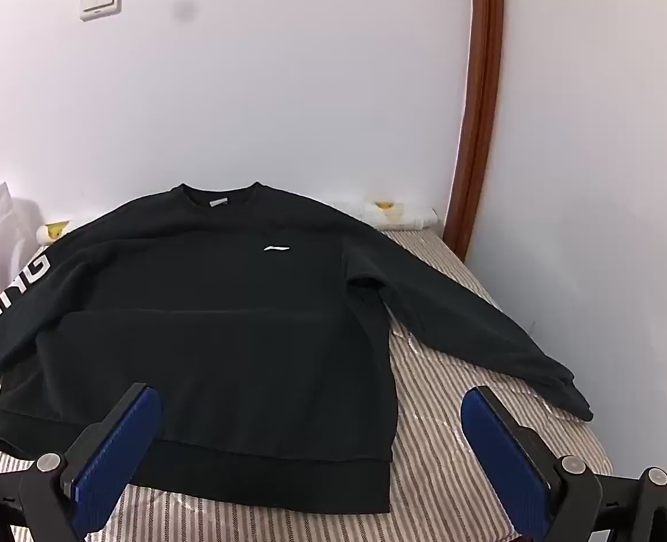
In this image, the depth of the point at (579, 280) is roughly 0.51 meters.
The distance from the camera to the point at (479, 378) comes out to 0.42 meters.
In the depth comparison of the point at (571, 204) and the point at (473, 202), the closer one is the point at (571, 204).
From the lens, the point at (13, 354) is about 0.33 meters away.
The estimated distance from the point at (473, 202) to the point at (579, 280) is 0.35 meters.
